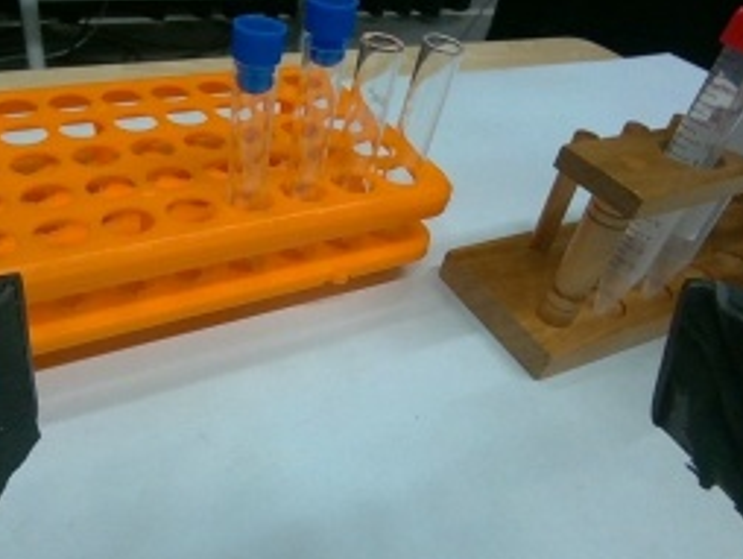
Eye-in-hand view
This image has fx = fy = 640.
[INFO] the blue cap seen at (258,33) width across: 0.6 inches.
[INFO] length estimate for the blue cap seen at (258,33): 0.9 inches.
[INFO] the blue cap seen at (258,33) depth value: 7.4 inches.
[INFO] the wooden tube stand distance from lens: 10.7 inches.
